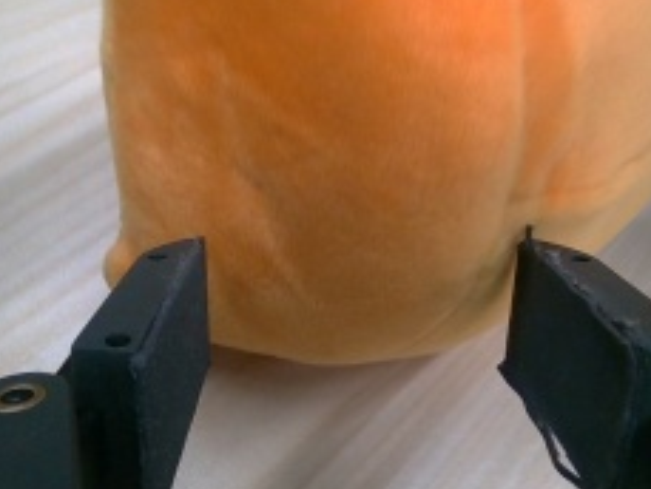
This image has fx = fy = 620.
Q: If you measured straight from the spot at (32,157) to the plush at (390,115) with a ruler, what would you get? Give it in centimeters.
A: ~12.4 centimetres
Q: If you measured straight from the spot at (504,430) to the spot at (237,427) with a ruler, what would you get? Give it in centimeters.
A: ~6.3 centimetres
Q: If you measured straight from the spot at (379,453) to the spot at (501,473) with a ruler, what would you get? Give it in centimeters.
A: ~2.8 centimetres
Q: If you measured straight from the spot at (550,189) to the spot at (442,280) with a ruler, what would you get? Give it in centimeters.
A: ~2.3 centimetres
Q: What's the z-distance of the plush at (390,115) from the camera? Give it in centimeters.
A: ~9.9 centimetres
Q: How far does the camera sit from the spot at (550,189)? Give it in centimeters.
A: ~9.9 centimetres
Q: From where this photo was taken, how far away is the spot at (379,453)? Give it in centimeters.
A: ~13.9 centimetres
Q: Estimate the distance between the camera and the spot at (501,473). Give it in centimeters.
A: ~14.1 centimetres
